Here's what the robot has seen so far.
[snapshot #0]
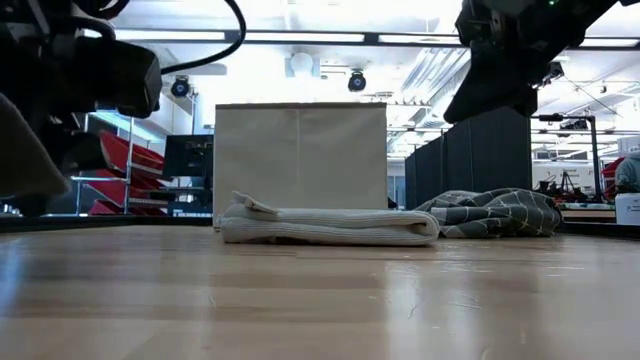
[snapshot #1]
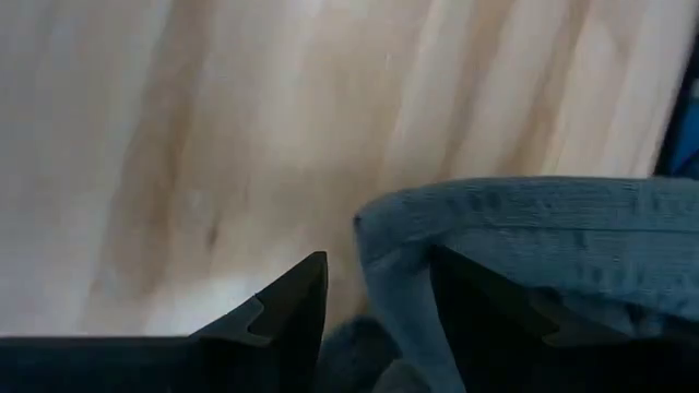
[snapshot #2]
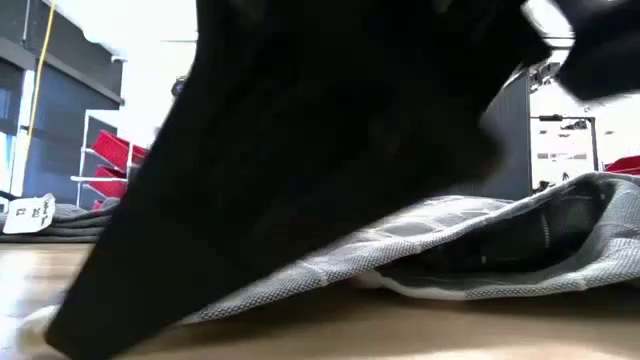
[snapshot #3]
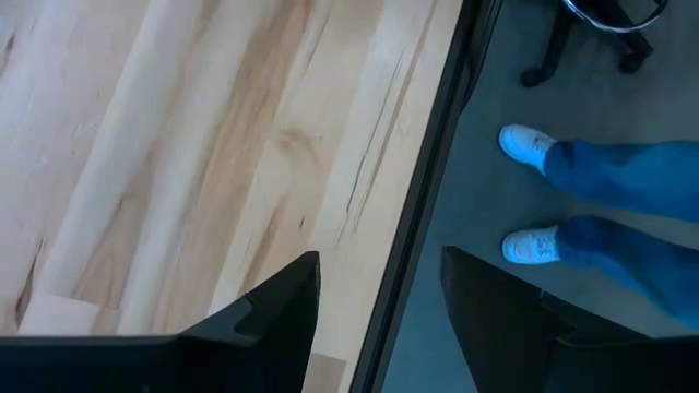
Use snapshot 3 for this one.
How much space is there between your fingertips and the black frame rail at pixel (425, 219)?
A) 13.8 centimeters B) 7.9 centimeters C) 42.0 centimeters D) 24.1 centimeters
A
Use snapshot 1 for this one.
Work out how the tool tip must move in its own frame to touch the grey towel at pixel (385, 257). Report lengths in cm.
0.1 centimeters to the left, 0.6 centimeters up and 0.7 centimeters back
